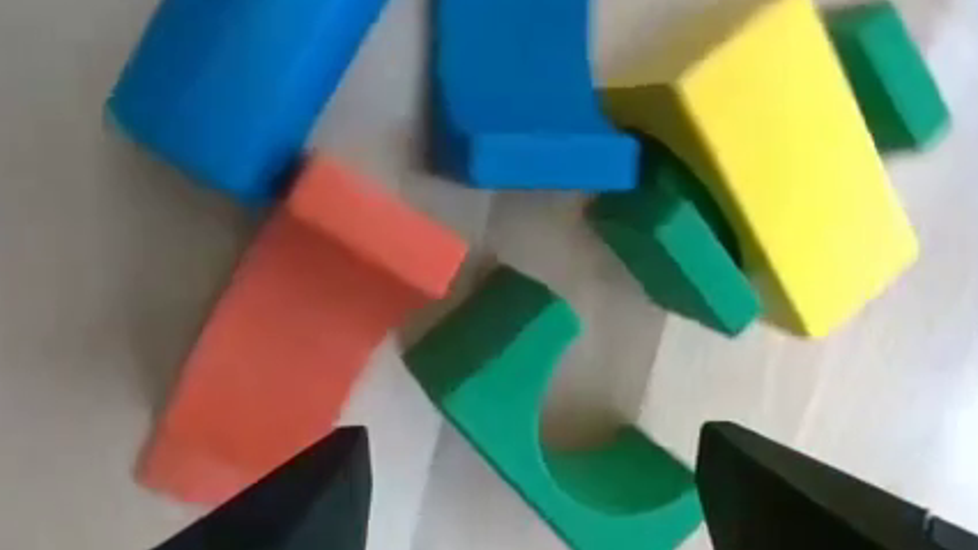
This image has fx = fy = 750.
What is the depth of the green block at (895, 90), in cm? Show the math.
Actual span ≈ 3.0 cm
Endpoints: (857, 5), (921, 147)
Span in pixels = √((921 − 857)² + (147 − 5)²) = 156 px
Depth = focal length × actual span ÷ span in pixels = 750 × 3.0 ÷ 156 = 14.4 cm
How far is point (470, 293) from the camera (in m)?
0.157
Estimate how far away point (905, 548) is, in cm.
6.7
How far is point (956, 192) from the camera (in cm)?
18.4
